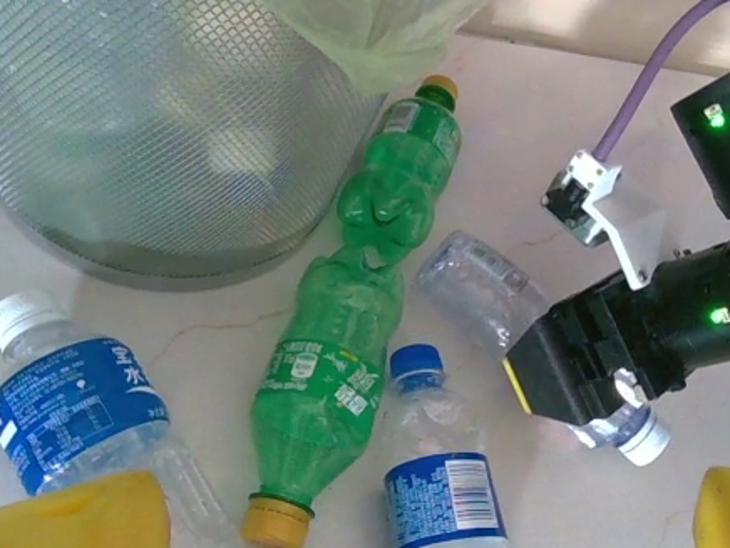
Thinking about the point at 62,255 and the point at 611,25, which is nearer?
the point at 62,255

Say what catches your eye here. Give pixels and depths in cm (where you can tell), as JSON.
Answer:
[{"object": "crushed clear bottle", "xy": [476, 284]}, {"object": "meshed wall", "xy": [84, 59], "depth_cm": 23.6}]

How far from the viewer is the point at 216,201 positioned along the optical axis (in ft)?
1.056

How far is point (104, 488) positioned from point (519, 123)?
525 millimetres

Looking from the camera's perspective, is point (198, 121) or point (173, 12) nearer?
point (173, 12)

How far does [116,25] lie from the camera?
0.219 m

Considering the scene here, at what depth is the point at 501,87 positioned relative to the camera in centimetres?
57.9

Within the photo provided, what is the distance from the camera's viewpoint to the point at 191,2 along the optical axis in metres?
0.207

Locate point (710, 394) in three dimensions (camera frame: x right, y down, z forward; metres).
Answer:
(0.255, 0.089, 0.467)

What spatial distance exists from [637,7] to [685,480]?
0.462 metres

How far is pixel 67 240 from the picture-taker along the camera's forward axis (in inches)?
14.16

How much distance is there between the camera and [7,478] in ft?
1.047

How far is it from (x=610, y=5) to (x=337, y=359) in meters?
0.500

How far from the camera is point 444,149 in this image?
435mm

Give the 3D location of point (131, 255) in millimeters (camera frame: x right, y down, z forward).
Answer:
(-123, -10, 358)

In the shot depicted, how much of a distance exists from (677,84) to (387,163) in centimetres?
42.8

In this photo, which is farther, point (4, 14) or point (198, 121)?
point (198, 121)

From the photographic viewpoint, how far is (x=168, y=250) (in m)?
0.354
